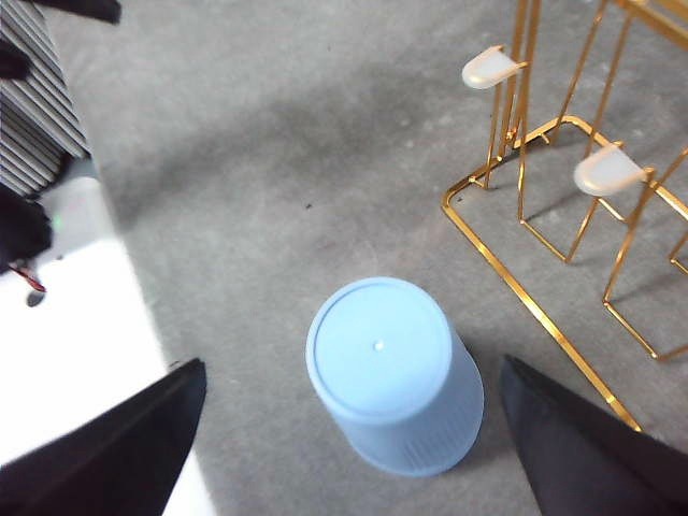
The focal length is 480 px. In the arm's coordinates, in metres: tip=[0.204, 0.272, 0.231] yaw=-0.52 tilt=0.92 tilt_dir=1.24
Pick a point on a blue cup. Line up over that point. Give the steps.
Blue cup: pixel (392, 371)
Where the gripper would land: (397, 428)
Error right in the image ≈ 0.001 m
Error up in the image ≈ 0.018 m
Image right, in the arm's axes = (cos(yaw), sin(yaw)) = (cos(-0.52), sin(-0.52)) = (0.868, -0.497)
Image up, in the arm's axes = (-sin(yaw), cos(yaw)) = (0.497, 0.868)
Move = error right × image right + error up × image up = 0.001 × (0.868, -0.497) + 0.018 × (0.497, 0.868) = (0.010, 0.015) m
Goal = tip + move = (0.204, 0.272) + (0.010, 0.015) = (0.214, 0.287) m
Length of the move = √(0.010² + 0.015²) = 0.018 m
Lined up already (within 0.02 m)? 0.018 < 0.02, so yes
